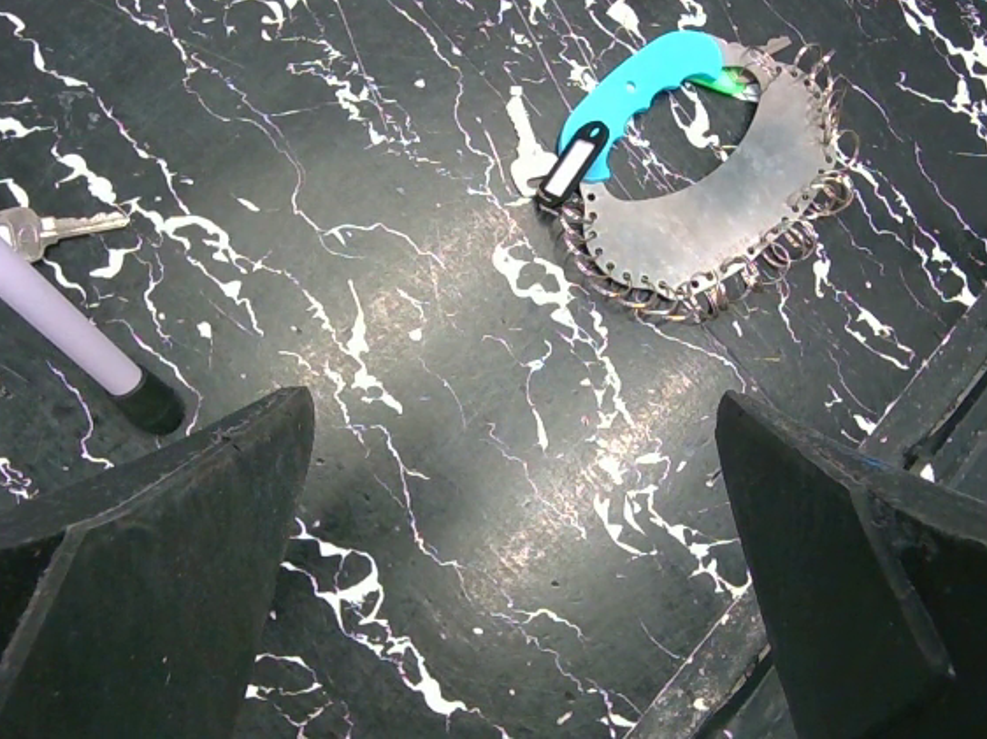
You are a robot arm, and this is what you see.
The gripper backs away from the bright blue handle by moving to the left.
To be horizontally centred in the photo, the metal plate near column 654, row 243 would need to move left.
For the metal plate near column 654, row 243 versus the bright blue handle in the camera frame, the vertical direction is down.
